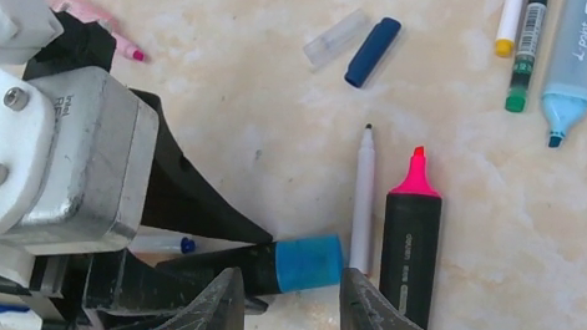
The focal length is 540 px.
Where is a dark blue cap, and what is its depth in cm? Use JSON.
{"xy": [385, 30], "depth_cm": 29.8}
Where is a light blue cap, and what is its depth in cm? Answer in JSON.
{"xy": [308, 258], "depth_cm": 27.4}
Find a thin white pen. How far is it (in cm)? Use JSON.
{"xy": [367, 152], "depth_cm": 29.1}
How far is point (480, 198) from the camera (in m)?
0.275
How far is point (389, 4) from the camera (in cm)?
31.3
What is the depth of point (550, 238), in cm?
26.2
